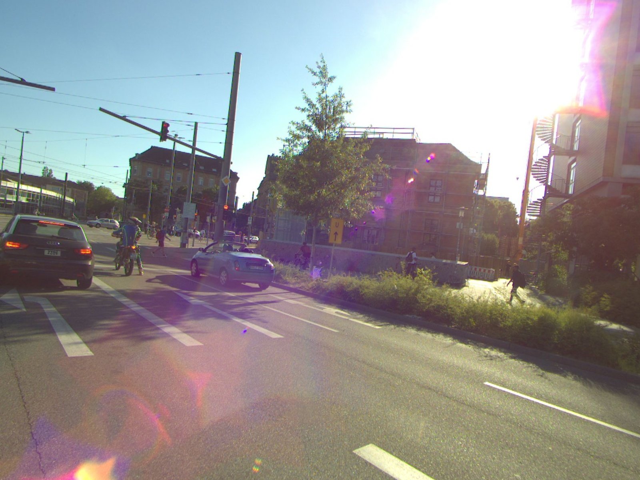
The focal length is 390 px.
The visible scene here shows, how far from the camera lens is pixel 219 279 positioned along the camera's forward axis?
13.0 meters

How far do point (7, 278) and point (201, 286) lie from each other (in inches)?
198

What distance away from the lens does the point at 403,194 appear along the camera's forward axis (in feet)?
136

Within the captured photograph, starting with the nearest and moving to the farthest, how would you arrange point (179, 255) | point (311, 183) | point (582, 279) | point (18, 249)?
point (18, 249) → point (311, 183) → point (582, 279) → point (179, 255)

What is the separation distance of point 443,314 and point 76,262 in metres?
8.41

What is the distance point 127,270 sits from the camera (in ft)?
40.6

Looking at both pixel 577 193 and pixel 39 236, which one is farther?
pixel 577 193

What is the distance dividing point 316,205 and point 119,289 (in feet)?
21.9

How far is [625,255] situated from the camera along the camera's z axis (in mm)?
21328

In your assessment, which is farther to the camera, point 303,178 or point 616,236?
point 616,236

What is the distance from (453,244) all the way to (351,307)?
31206 millimetres

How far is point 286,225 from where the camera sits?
37.0 metres

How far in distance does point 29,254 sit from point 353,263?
1902 cm

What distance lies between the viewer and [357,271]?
25.0 m

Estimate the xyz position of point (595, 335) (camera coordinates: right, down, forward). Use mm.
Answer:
(5328, 1760, 7380)

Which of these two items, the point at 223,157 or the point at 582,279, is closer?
the point at 223,157

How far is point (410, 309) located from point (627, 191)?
966 inches

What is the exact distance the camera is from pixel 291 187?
570 inches

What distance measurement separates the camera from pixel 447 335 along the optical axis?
8759mm

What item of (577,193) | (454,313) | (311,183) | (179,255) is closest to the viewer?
(454,313)

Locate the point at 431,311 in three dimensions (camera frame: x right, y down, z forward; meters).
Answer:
(2.89, 1.78, 10.10)

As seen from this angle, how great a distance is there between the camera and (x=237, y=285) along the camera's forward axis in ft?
45.2

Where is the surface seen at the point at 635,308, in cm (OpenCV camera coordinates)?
(1064, 221, 1288)
